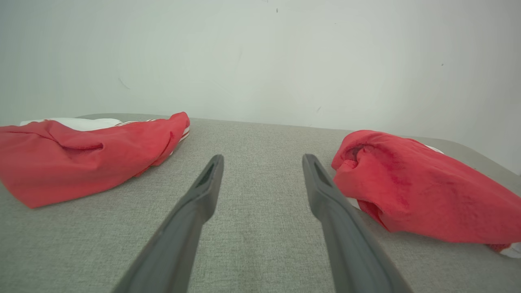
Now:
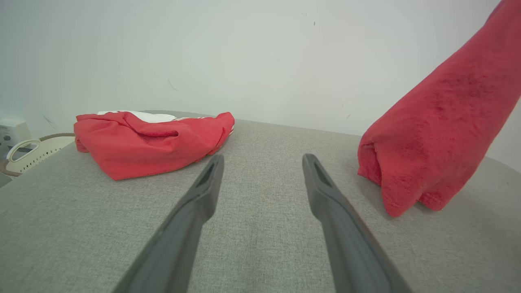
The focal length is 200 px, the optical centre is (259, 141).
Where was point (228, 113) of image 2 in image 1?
[183, 113]
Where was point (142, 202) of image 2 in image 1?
[62, 235]
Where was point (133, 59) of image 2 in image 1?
[75, 56]
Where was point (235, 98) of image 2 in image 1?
[198, 95]
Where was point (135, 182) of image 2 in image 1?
[58, 209]
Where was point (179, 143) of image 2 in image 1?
[106, 158]
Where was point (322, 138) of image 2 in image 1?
[290, 134]
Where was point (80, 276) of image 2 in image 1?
out of view
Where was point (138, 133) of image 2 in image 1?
[62, 147]
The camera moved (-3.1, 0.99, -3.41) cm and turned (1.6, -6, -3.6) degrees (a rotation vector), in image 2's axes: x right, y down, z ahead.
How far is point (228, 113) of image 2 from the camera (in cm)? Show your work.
Same point in image 1: (183, 113)
Lens distortion: small
With the camera's turn undone = (183, 113) rotated by (-1.6, 6, 3.6) degrees = (208, 116)
Disparity in x = 208 − 228 = -20 px
Pixels from centre = 208 − 259 = -51 px
Depth = (focal length × move right − pixels from centre × move ahead) / disparity = (200 × (-3.1) − (-51) × (-3.41)) / (-20) = (-620 − 173.91) / (-20) = -793.91 / (-20) = 39.7 cm
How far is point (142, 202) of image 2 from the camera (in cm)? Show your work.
Same point in image 1: (62, 235)
Lens distortion: too large to triangulate
Estimated depth ≈ 21.2 cm
